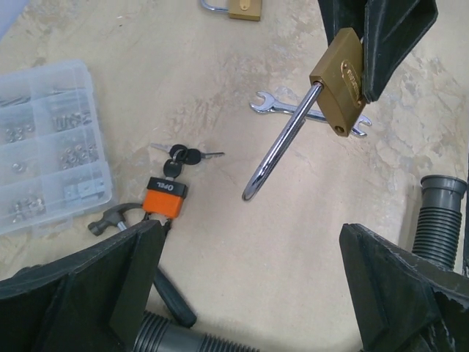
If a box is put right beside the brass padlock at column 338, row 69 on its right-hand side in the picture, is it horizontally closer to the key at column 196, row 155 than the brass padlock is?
No
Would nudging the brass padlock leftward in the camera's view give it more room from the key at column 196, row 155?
No
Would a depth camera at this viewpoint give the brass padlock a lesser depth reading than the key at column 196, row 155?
Yes
